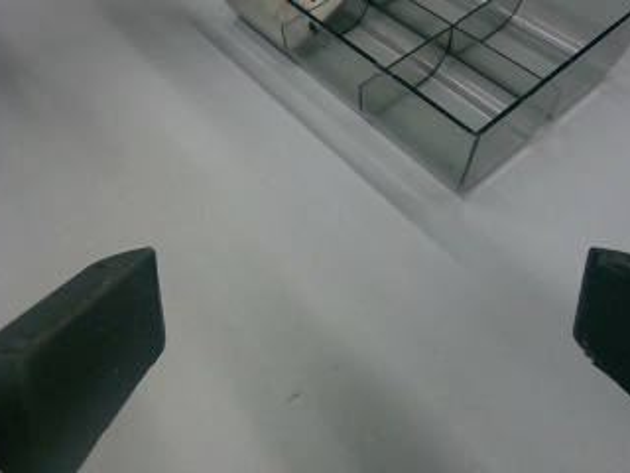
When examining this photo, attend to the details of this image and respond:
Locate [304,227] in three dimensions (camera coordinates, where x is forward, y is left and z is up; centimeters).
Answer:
(18.6, 0.4, 0.4)

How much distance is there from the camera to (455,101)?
0.689 feet

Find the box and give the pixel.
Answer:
(463,75)

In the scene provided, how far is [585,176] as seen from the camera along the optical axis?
7.27 inches

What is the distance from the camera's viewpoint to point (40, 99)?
0.795 feet

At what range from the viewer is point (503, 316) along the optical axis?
0.160m

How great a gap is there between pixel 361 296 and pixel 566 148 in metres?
0.119

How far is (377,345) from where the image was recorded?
0.159 m

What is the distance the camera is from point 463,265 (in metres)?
0.171

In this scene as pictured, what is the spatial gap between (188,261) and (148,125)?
8.6 cm

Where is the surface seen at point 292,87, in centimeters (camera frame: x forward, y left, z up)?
(22.8, 1.2, 7.9)

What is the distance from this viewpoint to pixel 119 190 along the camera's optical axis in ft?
0.676

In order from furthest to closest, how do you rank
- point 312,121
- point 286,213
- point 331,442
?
point 312,121, point 286,213, point 331,442

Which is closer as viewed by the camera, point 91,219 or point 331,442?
point 331,442

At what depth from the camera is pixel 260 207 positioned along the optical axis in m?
0.194

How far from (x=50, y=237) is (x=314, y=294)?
0.124 meters

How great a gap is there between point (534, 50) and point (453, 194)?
105 millimetres

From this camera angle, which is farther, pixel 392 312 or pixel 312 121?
pixel 312 121
